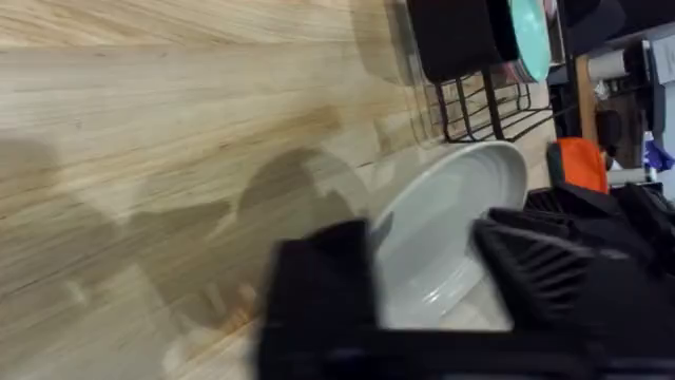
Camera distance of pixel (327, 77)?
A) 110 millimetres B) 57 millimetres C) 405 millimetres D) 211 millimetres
C
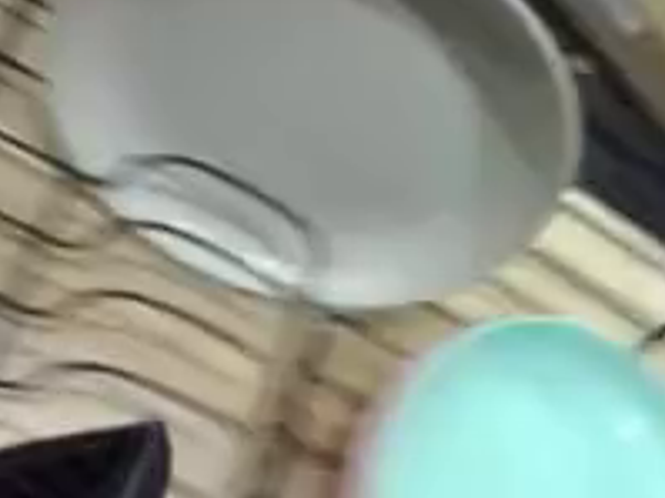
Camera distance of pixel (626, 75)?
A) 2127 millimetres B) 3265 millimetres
A
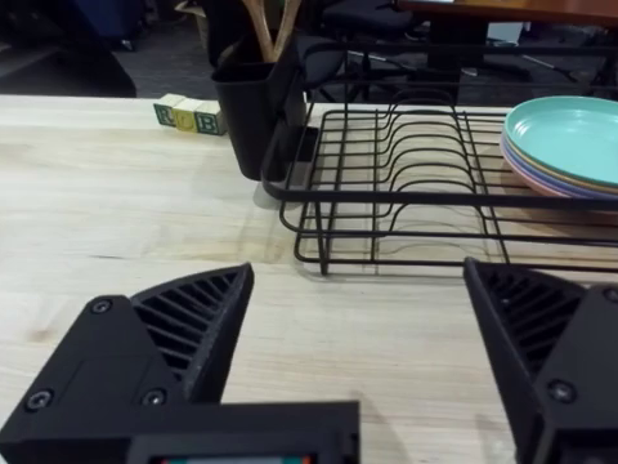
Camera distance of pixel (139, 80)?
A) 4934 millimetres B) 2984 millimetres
B
